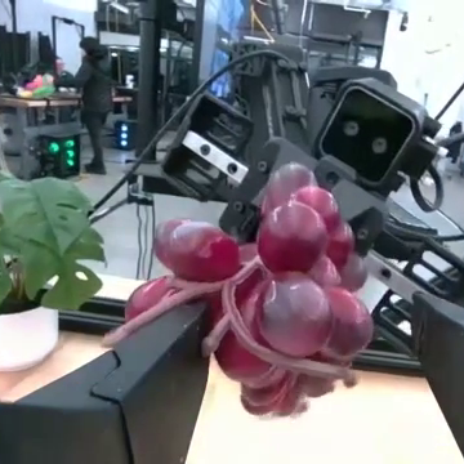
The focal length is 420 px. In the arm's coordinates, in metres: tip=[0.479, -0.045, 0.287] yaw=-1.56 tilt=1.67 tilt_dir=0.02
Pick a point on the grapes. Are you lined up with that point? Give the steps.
Grapes: at (282, 297)
Where the gripper would land if lowered vertically: below the image
Error right in the image ≈ -0.008 m
Error up in the image ≈ -0.009 m (as if seen from straight overhead; perspective puts the point's pixel above the landing spot)
Image right, in the arm's axes = (cos(yaw), sin(yaw)) = (cos(-1.56), sin(-1.56)) = (0.011, -1.000)
Image up, in the arm's axes = (-sin(yaw), cos(yaw)) = (1.000, 0.011)
Move = error right × image right + error up × image up = -0.008 × (0.011, -1.000) + (-0.009) × (1.000, 0.011) = (-0.009, 0.008) m
New position = tip + move = (0.479, -0.045) + (-0.009, 0.008) = (0.470, -0.037) m
Length of the move = √((-0.009)² + 0.008²) = 0.012 m
Lined up (within 0.02 m)? 0.012 < 0.02, so yes
